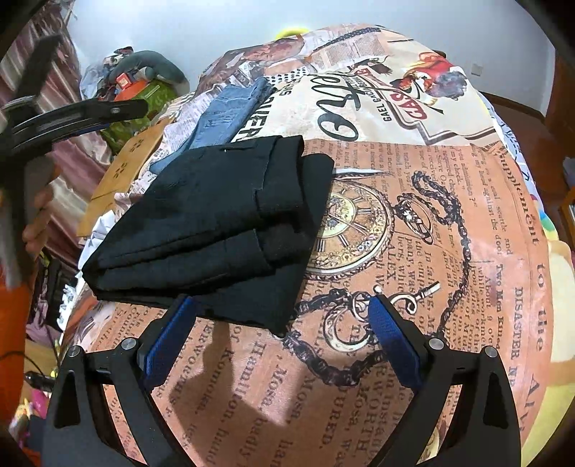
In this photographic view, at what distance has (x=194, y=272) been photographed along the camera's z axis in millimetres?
138

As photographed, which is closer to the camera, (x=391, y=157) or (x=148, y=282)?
(x=148, y=282)

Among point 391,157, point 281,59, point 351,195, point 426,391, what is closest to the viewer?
point 426,391

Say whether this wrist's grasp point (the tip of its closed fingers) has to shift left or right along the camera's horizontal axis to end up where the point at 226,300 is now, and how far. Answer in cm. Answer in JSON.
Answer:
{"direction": "left", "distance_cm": 3.7}

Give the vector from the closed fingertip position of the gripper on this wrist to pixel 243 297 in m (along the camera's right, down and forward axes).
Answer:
(-0.026, 0.002, 0.010)

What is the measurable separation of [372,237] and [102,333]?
25.1 cm

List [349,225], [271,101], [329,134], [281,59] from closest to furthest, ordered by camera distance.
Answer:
1. [349,225]
2. [329,134]
3. [271,101]
4. [281,59]

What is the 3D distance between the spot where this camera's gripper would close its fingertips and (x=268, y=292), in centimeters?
1.2

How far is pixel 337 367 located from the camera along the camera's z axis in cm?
10.5

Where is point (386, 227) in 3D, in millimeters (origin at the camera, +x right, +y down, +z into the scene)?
(89, -9, 172)

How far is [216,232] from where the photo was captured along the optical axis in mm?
145

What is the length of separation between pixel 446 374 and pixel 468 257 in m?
0.17

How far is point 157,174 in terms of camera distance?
442mm

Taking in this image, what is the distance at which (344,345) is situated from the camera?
11.5 cm

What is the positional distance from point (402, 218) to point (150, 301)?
22.4 centimetres

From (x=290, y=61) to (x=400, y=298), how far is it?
0.64 m

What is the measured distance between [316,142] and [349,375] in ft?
0.90

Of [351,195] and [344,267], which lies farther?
[351,195]

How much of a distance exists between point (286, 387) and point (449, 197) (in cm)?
24.0

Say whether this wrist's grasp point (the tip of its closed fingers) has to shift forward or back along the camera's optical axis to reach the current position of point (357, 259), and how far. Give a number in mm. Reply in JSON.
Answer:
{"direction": "forward", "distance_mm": 27}

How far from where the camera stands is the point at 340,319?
0.13m

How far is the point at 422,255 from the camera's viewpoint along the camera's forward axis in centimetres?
15.1

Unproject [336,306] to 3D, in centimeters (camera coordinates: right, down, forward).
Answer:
(3.5, 4.4, 13.4)

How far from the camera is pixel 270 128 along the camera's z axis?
0.30 m

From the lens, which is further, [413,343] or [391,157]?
[391,157]

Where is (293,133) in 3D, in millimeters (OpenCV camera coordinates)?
(17, -149, 290)

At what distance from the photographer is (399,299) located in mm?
129
